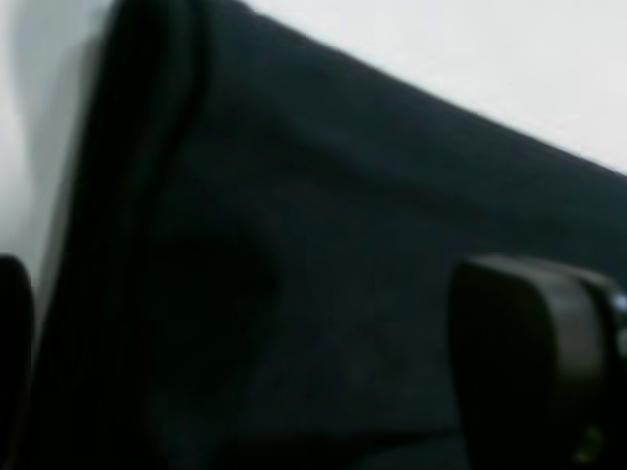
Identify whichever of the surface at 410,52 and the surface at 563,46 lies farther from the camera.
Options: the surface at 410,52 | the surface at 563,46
the surface at 563,46
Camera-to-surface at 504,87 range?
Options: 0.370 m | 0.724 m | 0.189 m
0.189 m
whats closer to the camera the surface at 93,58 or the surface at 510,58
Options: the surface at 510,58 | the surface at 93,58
the surface at 93,58
